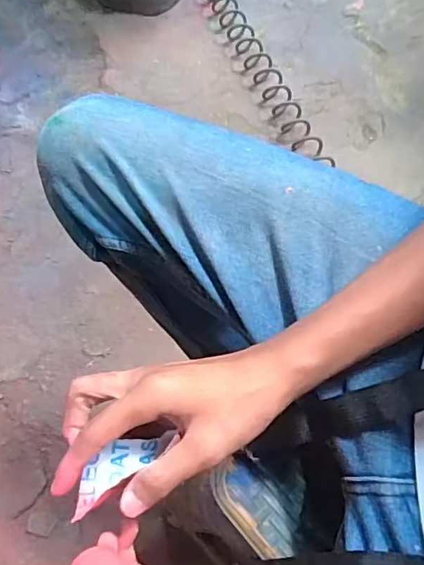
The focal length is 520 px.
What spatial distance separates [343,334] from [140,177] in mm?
183

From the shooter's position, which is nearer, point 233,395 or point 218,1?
point 233,395

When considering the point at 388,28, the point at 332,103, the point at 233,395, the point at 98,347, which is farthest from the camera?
the point at 388,28

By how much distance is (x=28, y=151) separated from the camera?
3.785 feet

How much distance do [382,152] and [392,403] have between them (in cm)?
99.5

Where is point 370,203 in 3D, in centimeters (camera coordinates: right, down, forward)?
(11.3, -5.7, 37.5)

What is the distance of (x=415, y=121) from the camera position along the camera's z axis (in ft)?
4.086

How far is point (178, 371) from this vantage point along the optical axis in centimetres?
29.6

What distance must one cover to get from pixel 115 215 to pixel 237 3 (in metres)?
1.121

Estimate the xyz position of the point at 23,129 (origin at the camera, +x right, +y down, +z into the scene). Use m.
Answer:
(-0.435, -0.351, 1.184)

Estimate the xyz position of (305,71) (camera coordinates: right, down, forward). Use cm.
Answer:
(22.3, -50.2, 125.1)

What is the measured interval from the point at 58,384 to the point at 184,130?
69.1cm

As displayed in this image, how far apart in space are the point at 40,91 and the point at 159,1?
0.393 meters

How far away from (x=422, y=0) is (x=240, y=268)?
1394mm

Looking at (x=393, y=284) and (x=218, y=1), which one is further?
(x=218, y=1)

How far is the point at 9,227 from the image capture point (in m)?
1.069

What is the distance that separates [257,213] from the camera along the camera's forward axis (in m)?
0.369

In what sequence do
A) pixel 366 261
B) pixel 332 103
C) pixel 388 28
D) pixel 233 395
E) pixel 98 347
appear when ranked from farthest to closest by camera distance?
pixel 388 28
pixel 332 103
pixel 98 347
pixel 366 261
pixel 233 395

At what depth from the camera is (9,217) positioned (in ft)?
3.520

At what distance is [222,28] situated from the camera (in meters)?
1.315

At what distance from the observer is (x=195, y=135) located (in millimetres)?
387

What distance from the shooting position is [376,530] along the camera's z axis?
31.7 cm

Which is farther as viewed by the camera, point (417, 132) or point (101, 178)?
point (417, 132)
